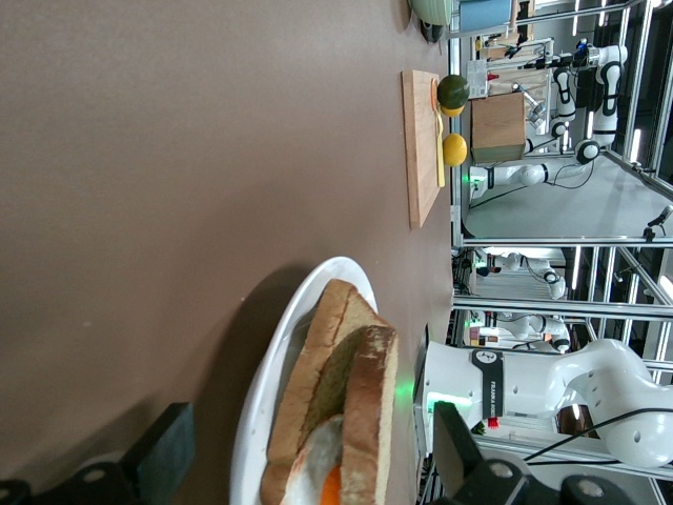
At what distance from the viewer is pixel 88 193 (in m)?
0.13

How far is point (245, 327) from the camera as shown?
8.28 inches

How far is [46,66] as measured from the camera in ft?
0.38

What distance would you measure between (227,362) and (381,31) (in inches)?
16.71

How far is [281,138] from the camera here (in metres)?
0.24

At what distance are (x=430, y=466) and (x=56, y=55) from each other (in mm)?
903

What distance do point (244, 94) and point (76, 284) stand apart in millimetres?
129

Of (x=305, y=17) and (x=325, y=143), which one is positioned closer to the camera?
(x=305, y=17)

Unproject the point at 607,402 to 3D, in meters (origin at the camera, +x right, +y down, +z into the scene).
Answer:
(0.425, 0.231, 0.641)

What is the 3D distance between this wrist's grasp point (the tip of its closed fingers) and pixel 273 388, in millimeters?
66

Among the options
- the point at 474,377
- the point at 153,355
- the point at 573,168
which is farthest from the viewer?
the point at 573,168

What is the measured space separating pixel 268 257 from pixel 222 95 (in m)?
0.09

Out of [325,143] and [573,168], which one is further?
[573,168]

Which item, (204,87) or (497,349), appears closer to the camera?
(204,87)

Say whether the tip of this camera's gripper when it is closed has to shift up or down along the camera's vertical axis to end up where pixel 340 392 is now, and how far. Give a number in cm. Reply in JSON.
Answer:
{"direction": "down", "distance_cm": 2.1}

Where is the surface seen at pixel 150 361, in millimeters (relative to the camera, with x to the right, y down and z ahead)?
(-70, 39, 151)

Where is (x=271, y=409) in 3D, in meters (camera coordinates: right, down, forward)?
(-0.038, 0.085, 0.225)

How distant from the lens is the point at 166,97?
157mm

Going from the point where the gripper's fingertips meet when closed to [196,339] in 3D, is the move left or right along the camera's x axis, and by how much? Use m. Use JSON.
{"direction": "left", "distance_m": 0.051}

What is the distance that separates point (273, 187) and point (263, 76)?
0.06m

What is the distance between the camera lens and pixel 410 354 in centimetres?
67.2

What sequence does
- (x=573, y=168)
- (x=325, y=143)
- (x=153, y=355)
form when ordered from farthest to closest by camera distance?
(x=573, y=168) → (x=325, y=143) → (x=153, y=355)

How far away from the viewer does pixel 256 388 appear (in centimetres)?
17.5

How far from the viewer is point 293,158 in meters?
0.26

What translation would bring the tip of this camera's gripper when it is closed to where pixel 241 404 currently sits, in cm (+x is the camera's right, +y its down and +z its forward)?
(-4.0, 1.3, 4.2)

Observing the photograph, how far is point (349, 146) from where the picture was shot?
1.197 feet

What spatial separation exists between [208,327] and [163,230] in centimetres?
5.0
